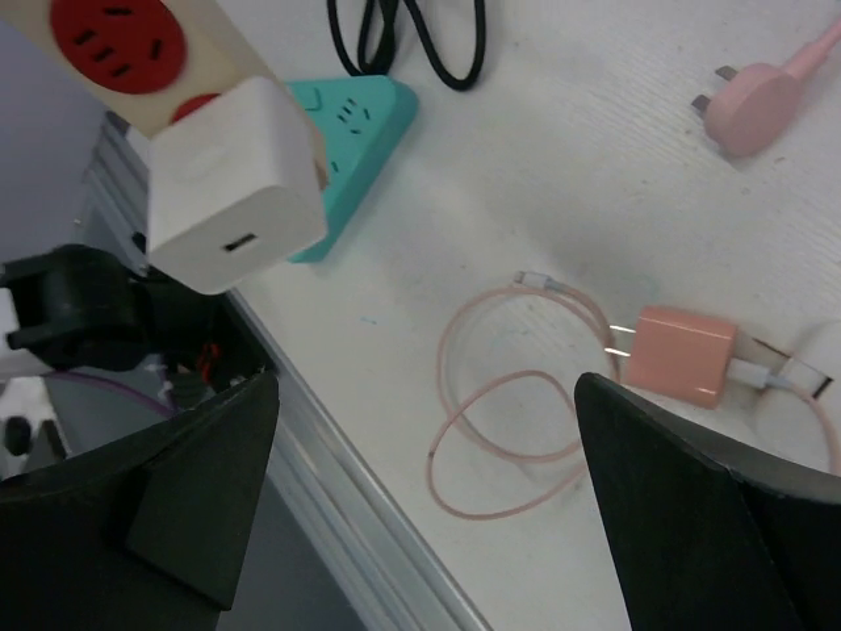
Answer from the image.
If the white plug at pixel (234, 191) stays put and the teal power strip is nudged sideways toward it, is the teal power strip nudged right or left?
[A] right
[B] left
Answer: [B] left
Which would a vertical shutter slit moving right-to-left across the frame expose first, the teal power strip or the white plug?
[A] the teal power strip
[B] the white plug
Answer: [A] the teal power strip
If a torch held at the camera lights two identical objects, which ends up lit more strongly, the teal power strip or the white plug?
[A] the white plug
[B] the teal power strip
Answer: [A] the white plug
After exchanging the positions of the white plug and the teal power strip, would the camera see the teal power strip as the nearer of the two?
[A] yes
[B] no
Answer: [A] yes
